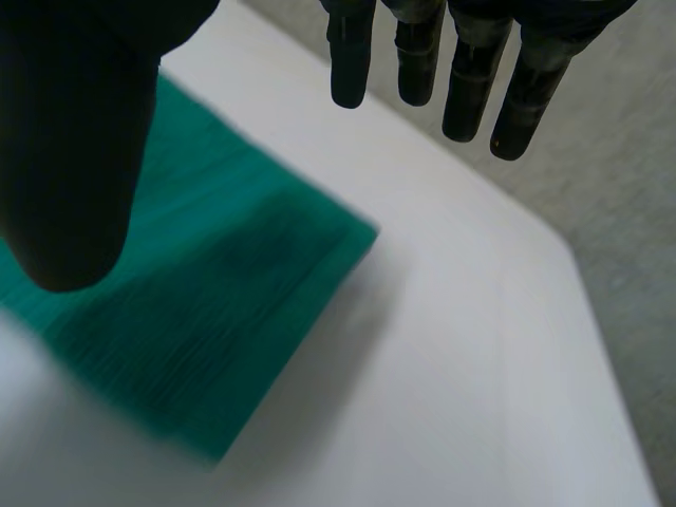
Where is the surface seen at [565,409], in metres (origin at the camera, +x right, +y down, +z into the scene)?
(0.157, 0.108, 0.281)

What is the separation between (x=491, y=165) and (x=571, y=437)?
0.409 m

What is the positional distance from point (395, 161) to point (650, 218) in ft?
1.242

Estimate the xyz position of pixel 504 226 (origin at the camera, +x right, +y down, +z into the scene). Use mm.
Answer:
(197, -27, 482)

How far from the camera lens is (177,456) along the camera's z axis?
0.130 m

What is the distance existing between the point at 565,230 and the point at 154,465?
617 millimetres

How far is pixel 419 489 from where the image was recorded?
0.171 m

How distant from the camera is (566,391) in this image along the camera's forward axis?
11.75 inches

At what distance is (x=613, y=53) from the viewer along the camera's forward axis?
1.592 feet

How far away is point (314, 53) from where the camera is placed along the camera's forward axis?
0.590 metres

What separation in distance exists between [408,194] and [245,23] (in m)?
0.332

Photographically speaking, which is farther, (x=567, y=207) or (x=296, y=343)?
(x=567, y=207)

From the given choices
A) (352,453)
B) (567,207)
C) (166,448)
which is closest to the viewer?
(166,448)

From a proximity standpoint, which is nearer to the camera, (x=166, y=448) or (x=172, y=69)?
(x=166, y=448)

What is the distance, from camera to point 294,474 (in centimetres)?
14.6

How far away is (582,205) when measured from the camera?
573 mm

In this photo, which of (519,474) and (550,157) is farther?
(550,157)

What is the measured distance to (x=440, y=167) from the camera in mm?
518

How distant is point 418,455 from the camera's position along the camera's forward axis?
182 millimetres

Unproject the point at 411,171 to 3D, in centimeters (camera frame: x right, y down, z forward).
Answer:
(8.2, -8.3, 44.3)

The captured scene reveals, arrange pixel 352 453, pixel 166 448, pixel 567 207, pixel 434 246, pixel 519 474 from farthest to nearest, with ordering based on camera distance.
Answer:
pixel 567 207
pixel 434 246
pixel 519 474
pixel 352 453
pixel 166 448

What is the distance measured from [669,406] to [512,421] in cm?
63.6

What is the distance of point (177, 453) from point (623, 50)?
1.970ft
